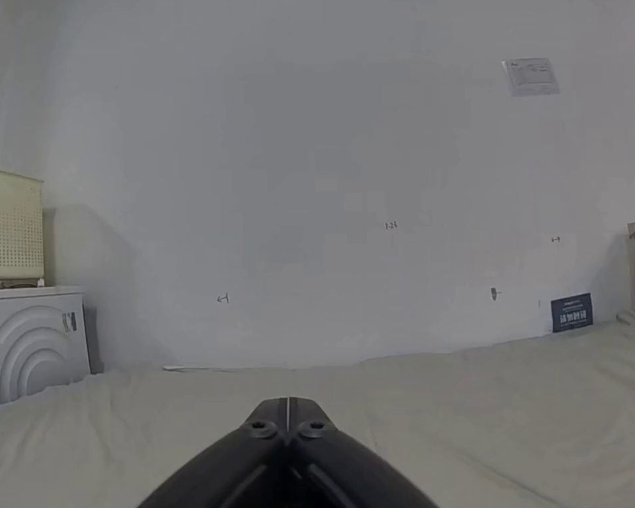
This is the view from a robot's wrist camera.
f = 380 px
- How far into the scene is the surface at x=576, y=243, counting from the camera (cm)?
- 121 cm.
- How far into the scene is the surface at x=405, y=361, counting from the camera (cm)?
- 114 cm.
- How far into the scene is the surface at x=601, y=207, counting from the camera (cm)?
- 120 cm.
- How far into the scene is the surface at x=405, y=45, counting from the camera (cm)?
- 133 cm.
